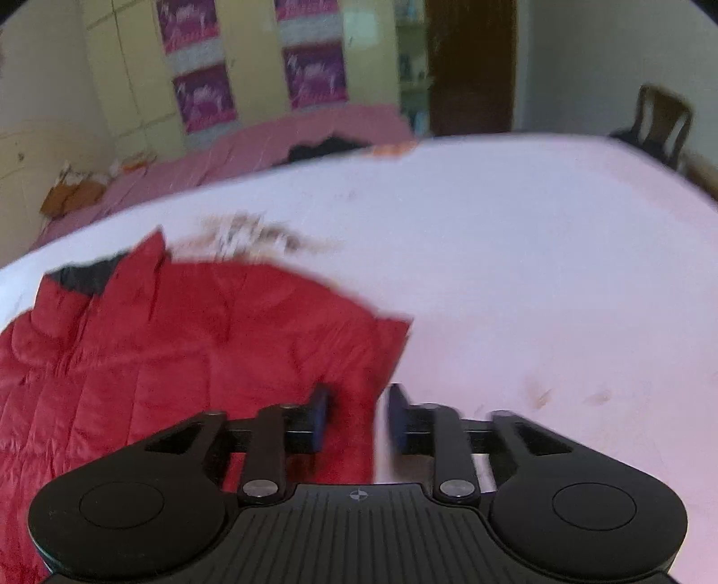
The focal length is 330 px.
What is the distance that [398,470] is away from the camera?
134 mm

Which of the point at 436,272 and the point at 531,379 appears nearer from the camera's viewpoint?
the point at 531,379

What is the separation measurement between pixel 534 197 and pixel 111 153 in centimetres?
249.3

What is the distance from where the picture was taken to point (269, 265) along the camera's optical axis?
0.864ft

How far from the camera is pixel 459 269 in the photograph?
9.92 inches

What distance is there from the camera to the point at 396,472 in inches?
5.27

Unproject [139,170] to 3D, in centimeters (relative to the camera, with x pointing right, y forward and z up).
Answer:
(-125.8, 148.9, 80.7)

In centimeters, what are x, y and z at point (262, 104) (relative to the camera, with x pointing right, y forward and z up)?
(-61.9, 178.1, 132.3)

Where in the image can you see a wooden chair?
[660,121]

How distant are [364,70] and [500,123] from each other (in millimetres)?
1383

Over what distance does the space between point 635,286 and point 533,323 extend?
0.13m

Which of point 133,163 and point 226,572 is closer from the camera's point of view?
point 226,572

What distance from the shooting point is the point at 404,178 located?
0.37m

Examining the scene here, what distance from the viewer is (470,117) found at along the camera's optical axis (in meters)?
2.35

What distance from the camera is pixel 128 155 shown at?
175.6 centimetres

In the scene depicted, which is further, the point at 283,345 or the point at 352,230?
the point at 352,230

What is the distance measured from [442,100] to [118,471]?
286.7 cm

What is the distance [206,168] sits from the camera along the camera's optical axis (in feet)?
3.89
